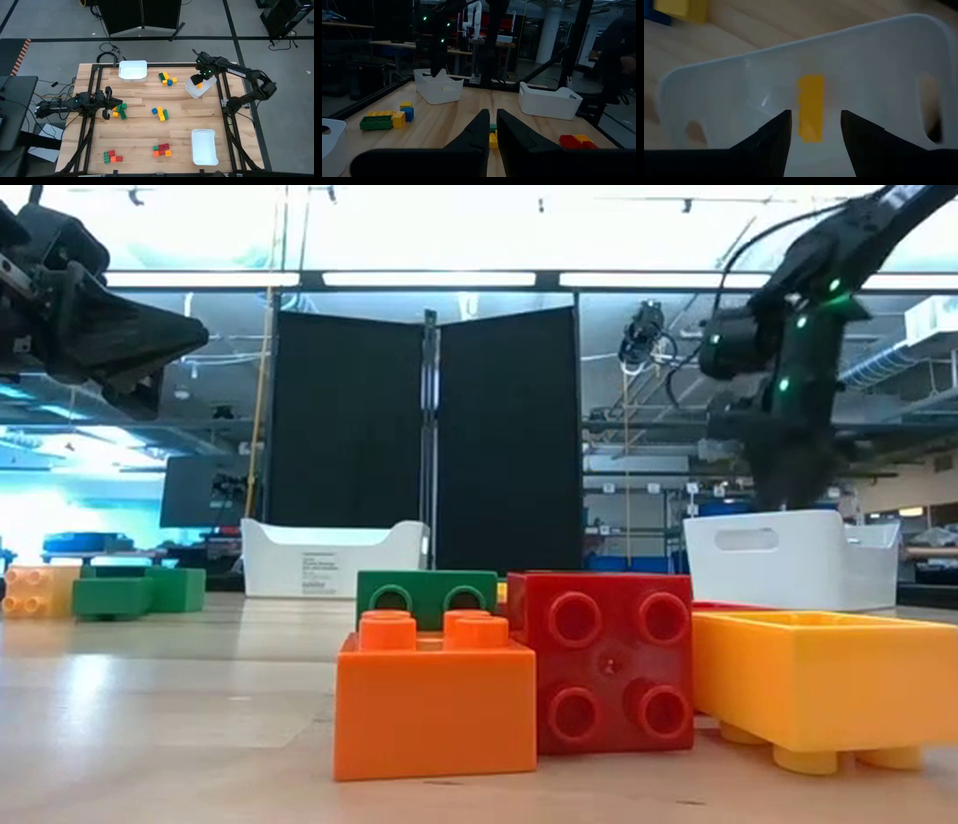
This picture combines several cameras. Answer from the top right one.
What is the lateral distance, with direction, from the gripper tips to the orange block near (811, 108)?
Left: 0.3 centimeters.
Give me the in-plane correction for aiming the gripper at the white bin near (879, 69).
Right: 7.4 centimeters, up: 1.5 centimeters.
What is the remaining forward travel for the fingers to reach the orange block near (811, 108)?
About 3.8 centimeters.
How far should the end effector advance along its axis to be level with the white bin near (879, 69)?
About 7.7 centimeters.
